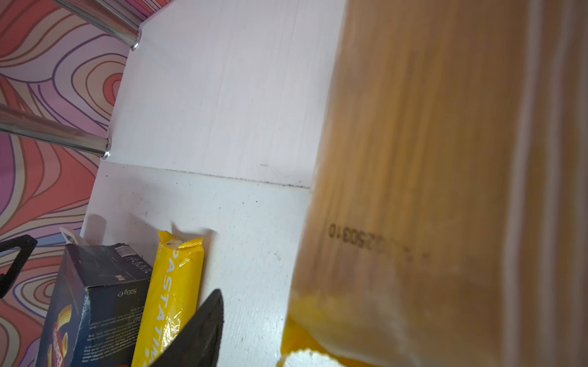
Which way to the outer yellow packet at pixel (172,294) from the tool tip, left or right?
left
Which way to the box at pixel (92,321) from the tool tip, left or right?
left
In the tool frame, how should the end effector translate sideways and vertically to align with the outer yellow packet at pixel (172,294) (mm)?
left by 109 millimeters, then down by 102 millimeters
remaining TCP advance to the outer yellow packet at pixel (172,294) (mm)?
~78 millimeters
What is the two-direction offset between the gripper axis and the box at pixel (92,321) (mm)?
left by 197 millimeters, then down by 132 millimeters
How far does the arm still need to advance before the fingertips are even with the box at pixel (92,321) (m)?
~0.071 meters
